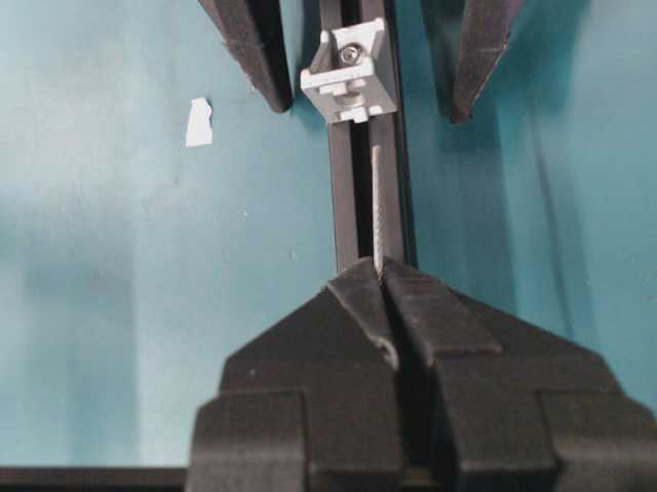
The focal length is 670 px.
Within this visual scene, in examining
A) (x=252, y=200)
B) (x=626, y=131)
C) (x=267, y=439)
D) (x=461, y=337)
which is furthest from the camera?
(x=252, y=200)

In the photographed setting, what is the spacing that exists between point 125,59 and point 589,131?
169 millimetres

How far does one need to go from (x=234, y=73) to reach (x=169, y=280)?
0.078 metres

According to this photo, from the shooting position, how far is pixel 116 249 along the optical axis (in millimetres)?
242

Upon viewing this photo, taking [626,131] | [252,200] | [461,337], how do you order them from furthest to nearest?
[252,200] → [626,131] → [461,337]

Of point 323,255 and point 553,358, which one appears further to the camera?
point 323,255

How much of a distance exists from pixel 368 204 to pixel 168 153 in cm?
8.7

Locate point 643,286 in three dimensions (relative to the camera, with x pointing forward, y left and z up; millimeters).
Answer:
(199, -95, -9)

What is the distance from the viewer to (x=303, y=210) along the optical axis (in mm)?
227

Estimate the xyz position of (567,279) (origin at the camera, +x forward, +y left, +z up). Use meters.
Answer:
(0.204, -0.074, -0.007)

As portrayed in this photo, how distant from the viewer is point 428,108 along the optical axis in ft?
0.732

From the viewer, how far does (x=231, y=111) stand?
0.785 feet

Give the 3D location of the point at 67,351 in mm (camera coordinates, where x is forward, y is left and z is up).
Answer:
(242, 93, -35)

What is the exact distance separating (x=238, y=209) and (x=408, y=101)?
0.225 ft

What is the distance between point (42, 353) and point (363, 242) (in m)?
0.132

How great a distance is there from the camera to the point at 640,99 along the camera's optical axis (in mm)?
206

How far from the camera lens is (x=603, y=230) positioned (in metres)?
0.204

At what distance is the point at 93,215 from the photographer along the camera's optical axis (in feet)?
0.810

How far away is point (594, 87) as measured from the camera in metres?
0.210

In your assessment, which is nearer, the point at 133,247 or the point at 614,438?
the point at 614,438

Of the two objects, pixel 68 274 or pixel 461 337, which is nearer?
pixel 461 337

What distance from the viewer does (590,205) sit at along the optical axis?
8.09 inches

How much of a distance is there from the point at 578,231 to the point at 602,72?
0.052 m
